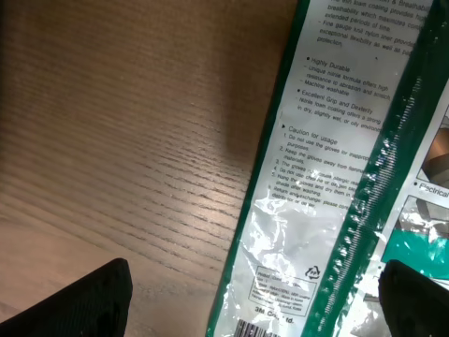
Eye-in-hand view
The package at (x=405, y=140) lies roughly ninety-nine millimetres from the fingertips.
